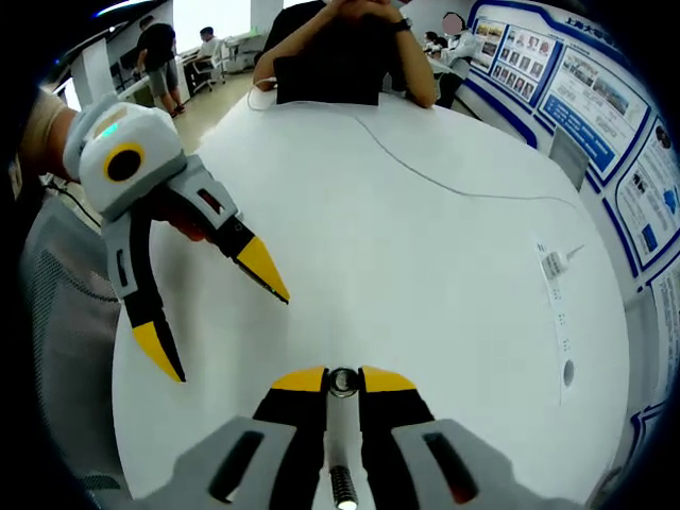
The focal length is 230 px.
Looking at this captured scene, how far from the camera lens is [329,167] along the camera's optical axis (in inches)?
11.18

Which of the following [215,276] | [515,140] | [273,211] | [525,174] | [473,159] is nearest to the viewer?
[215,276]

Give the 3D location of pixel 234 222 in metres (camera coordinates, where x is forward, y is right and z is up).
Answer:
(0.135, -0.073, 0.027)

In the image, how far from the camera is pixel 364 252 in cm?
22.5

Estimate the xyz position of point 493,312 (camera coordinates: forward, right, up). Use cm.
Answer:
(20.6, 16.7, -5.6)

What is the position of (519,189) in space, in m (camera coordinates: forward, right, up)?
(0.338, 0.358, 0.151)

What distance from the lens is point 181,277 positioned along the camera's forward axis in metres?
0.188

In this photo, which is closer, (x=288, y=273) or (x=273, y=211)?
(x=288, y=273)

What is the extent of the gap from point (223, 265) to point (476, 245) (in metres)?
0.292

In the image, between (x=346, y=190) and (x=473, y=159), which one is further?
(x=473, y=159)

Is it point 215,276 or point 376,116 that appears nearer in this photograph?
point 215,276

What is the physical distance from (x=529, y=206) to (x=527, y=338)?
0.275 meters

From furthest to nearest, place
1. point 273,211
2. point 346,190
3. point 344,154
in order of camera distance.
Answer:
point 344,154 → point 346,190 → point 273,211

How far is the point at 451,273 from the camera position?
0.224 metres

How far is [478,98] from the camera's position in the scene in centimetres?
218.1

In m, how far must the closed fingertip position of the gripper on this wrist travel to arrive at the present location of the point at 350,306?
0.075

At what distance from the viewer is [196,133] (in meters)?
1.561

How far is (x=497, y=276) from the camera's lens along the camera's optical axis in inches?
9.04

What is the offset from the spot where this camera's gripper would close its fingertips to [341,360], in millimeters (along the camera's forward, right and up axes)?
(48, -6, -19)

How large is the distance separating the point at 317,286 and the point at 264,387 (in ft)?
0.335

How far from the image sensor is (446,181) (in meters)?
0.302

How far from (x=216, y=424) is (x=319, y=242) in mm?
202

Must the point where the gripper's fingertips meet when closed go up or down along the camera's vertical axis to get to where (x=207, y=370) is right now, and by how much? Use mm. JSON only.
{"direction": "down", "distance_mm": 32}

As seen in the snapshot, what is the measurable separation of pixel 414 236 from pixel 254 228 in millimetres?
176

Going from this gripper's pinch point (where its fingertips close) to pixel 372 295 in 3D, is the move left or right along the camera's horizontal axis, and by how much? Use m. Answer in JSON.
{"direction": "right", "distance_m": 0.022}

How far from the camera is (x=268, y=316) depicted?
0.605 feet

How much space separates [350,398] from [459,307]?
0.456ft
